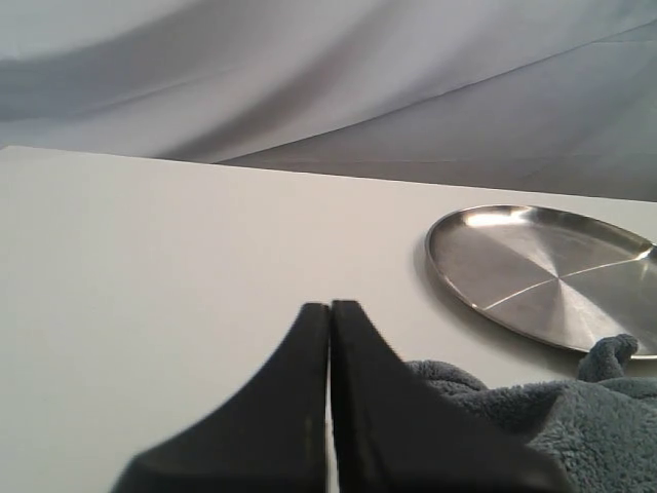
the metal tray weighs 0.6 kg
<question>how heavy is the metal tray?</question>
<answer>0.6 kg</answer>
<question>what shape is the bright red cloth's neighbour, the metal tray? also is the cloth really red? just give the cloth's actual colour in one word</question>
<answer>grey</answer>
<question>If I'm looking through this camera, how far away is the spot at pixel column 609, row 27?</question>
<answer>Roughly 103.1 centimetres</answer>
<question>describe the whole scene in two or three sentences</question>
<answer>a pale tabletop fills most of the view, with a round silver tray at the right and a bunched-up grey fuzzy cloth in front of it. behind the table hangs a light grey, draped sheet. the dark fingers of a gripper come up from the bottom edge, and the left side of the table is empty.</answer>
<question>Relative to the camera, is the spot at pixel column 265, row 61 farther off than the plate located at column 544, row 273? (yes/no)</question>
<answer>Yes</answer>
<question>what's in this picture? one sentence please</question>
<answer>a white table with a round, shiny metal tray and a crumpled dark grey cloth on it, with dark gripper fingers poking in at the bottom.</answer>
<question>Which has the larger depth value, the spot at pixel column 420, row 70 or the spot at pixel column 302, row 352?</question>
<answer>The spot at pixel column 420, row 70</answer>
